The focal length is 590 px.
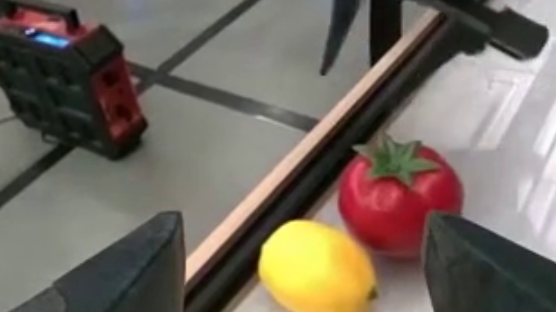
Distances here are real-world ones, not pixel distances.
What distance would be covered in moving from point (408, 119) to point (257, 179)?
3.995 ft

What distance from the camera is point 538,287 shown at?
0.246 ft

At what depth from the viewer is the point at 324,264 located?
308 mm

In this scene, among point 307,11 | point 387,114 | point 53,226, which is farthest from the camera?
point 307,11

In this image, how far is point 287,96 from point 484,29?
1.575 meters

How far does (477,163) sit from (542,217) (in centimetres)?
6.0

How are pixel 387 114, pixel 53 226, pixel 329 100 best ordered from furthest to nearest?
1. pixel 329 100
2. pixel 53 226
3. pixel 387 114

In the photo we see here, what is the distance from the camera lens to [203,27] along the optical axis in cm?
239.5

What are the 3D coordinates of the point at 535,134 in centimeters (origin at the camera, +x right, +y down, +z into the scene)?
(18.6, -1.6, 43.1)

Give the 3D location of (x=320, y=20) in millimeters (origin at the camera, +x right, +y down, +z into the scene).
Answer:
(166, -536, 2311)

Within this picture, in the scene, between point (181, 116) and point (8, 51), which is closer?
point (8, 51)

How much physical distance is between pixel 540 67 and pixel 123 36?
2.152 metres

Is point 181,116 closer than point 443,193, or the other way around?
point 443,193

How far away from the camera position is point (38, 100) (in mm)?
1819

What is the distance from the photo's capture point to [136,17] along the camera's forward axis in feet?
8.352

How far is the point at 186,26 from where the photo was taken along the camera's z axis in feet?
7.908

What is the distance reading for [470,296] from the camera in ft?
0.291

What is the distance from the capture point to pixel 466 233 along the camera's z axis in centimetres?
9.5

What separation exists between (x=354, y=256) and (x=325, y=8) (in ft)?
7.133

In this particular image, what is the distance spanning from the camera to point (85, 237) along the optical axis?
5.165 feet

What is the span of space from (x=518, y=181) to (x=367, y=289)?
0.153 meters

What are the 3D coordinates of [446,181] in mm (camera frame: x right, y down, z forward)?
(93, 14, 330)

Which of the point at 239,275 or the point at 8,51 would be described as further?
the point at 8,51
